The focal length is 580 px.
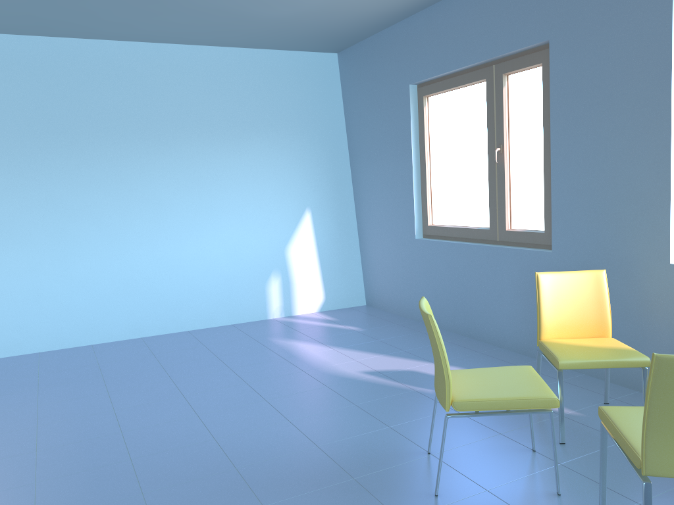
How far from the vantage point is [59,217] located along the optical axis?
4629 millimetres

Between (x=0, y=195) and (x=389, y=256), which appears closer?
(x=0, y=195)

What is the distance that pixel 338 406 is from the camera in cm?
316

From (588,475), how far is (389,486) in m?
0.78

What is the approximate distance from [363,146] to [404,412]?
3.10 metres

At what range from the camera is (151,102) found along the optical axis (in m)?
4.99

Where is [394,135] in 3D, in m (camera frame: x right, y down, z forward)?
(0.50, -1.01, 5.03)

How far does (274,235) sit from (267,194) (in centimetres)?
38

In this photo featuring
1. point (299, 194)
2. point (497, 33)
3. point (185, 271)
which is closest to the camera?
point (497, 33)

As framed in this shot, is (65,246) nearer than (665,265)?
No

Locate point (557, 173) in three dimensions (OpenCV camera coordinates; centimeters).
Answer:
(132, -47, 348)

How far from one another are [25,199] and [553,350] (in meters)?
3.98

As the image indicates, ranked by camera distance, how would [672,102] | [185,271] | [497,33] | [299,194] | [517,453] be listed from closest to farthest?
1. [517,453]
2. [672,102]
3. [497,33]
4. [185,271]
5. [299,194]

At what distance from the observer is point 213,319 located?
519cm

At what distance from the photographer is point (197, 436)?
2867mm

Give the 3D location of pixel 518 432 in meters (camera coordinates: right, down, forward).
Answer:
(0.85, 0.84, 2.72)

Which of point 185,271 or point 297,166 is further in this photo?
point 297,166

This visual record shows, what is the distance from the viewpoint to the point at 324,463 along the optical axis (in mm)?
2524

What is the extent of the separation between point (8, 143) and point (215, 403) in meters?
2.78

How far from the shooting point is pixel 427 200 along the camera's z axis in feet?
15.7

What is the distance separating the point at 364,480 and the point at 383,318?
2.85 meters

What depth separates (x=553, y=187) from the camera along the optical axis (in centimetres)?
353

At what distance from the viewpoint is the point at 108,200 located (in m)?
4.80
